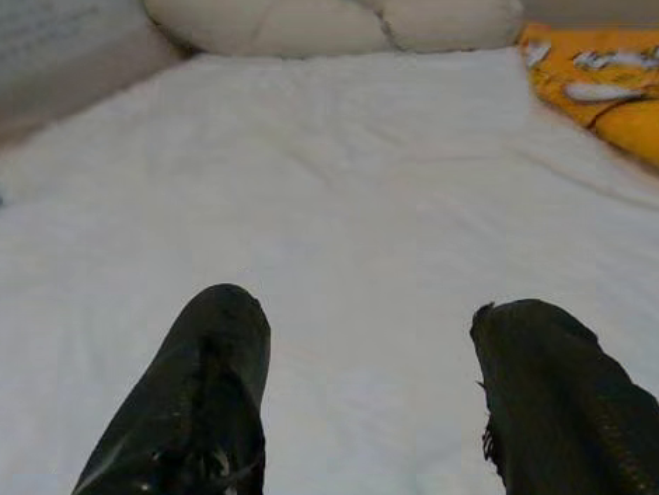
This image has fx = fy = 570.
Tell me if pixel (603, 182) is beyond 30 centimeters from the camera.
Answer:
yes
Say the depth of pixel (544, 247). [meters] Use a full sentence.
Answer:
Seen from the camera, pixel (544, 247) lies at a depth of 0.496 meters.
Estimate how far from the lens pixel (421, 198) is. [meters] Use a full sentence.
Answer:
Seen from the camera, pixel (421, 198) lies at a depth of 0.590 meters.
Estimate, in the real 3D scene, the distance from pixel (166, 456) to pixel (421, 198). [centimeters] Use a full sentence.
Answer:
The real-world distance between pixel (166, 456) and pixel (421, 198) is approximately 54.7 centimeters.
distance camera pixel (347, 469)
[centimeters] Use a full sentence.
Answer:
The distance from the camera to pixel (347, 469) is 31.5 centimeters.
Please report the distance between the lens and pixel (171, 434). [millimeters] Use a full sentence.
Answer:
The distance from the camera to pixel (171, 434) is 61 millimeters.
